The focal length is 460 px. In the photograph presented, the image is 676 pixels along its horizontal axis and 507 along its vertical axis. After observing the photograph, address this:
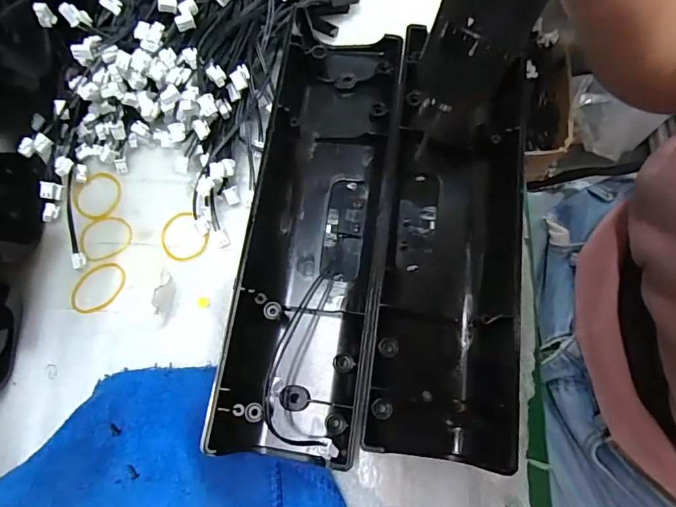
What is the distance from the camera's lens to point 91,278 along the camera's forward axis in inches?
10.49

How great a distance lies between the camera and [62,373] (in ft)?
0.819

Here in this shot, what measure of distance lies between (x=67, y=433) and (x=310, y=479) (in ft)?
0.397

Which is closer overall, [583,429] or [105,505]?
[105,505]

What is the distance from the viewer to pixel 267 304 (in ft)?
0.766

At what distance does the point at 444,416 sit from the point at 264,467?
0.096 metres

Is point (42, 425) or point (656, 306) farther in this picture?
point (656, 306)

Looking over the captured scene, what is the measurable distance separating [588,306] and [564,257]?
5.7cm

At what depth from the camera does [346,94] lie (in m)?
0.286

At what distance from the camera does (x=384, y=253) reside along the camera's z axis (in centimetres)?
25.9

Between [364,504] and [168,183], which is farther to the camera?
[168,183]

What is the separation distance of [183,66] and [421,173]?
5.80 inches

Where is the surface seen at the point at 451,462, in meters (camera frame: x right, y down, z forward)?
(0.055, 0.102, 0.224)

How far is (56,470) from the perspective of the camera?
0.712ft

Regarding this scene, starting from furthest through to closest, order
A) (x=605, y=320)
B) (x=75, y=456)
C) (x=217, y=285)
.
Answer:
(x=605, y=320) → (x=217, y=285) → (x=75, y=456)

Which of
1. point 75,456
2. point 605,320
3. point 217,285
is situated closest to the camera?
point 75,456

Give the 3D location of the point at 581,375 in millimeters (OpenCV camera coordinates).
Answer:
(191, 96, 364)

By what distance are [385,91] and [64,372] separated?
9.57 inches

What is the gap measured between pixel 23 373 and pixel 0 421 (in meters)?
0.027

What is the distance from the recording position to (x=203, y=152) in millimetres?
276

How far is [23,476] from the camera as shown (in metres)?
0.212

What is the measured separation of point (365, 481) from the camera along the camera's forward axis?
0.738ft

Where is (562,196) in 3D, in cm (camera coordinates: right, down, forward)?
(22.6, -5.8, 47.1)
